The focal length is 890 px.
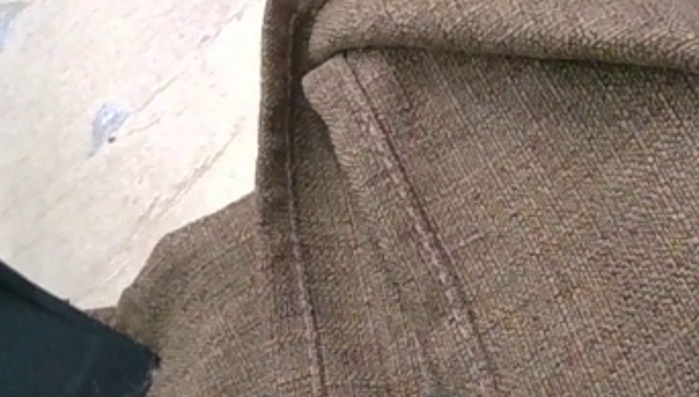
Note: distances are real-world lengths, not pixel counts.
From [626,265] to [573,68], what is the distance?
0.127ft

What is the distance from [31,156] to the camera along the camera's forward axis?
0.965ft

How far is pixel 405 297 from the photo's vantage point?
156mm

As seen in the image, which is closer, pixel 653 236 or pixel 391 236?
pixel 653 236

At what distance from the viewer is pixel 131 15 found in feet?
0.969

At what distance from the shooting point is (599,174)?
147mm

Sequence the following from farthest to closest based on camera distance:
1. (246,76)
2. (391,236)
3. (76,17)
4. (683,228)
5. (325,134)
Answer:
(76,17), (246,76), (325,134), (391,236), (683,228)

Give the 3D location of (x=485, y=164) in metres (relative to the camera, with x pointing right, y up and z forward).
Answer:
(0.024, 0.006, 0.161)

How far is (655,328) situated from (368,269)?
0.055m

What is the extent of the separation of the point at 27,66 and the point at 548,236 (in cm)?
23.8

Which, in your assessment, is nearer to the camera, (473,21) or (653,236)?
(653,236)

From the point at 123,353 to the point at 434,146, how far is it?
7.4 cm

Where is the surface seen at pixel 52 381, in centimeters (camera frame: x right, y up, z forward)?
(-5.7, -3.5, 16.8)

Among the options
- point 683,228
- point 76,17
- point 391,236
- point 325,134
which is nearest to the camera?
point 683,228

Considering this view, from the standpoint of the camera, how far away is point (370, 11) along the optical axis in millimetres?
180

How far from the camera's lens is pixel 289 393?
0.154m

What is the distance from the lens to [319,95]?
0.183 m

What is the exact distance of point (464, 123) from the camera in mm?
167

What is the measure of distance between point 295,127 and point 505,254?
59 mm

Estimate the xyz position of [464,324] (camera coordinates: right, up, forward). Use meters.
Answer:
(0.019, -0.021, 0.147)

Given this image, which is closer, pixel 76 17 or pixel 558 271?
pixel 558 271

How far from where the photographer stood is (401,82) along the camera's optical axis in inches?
6.98
